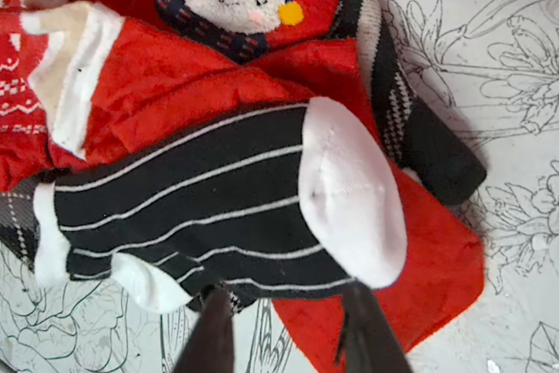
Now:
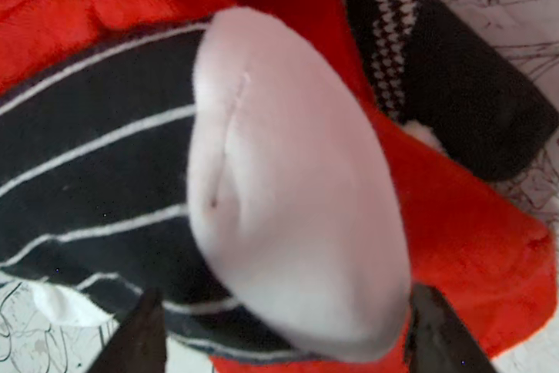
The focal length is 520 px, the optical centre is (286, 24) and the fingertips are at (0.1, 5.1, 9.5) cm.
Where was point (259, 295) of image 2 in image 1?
[334, 245]
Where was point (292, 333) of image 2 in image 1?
[351, 268]
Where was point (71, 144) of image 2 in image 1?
[221, 164]
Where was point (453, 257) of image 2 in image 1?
[426, 246]
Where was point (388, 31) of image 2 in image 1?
[395, 117]
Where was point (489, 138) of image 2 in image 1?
[448, 180]
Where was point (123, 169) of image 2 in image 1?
[254, 178]
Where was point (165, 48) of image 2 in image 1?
[284, 114]
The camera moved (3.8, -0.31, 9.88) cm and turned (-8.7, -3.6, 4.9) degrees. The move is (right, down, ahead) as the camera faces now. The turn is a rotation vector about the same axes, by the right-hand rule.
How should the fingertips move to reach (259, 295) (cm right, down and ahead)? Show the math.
Match in image 1: (334, 245)
Lens distortion: small
Corrected for the turn = (334, 245) rotated by (8.7, 3.6, -4.9) degrees = (379, 152)
Disparity in y = 152 - 295 = -143 px
Pixels from centre = 152 - 24 = 128 px
Depth = (focal length × move down - pixels from centre × move ahead) / disparity = (520 × (-0.31) - 128 × 9.88) / (-143) = (-161.2 - 1264.64) / (-143) = -1425.84 / (-143) = 10.0 cm
Right of the camera ≈ -0.5 cm
Down from the camera ≈ 4.8 cm
From the fingertips = (right, down, depth) - fingertips = (-0.5, 4.8, 10.0) - (0.1, 5.1, 9.5) = (-0.6, -0.3, 0.5) cm
Between the fingers? yes
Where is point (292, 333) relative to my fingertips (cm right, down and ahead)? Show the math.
Match in image 1: (351, 268)
Lens distortion: small
Corrected for the turn = (351, 268) rotated by (8.7, 3.6, -4.9) degrees = (396, 172)
Disparity in y = 172 - 333 = -161 px
Pixels from centre = 172 - 24 = 148 px
Depth = (focal length × move down - pixels from centre × move ahead) / disparity = (520 × (-0.31) - 148 × 9.88) / (-161) = (-161.2 - 1462.24) / (-161) = -1623.44 / (-161) = 10.1 cm
Right of the camera ≈ 0.1 cm
Down from the camera ≈ 5.6 cm
From the fingertips = (right, down, depth) - fingertips = (0.1, 5.6, 10.1) - (0.1, 5.1, 9.5) = (0.0, 0.5, 0.6) cm
Between the fingers? yes
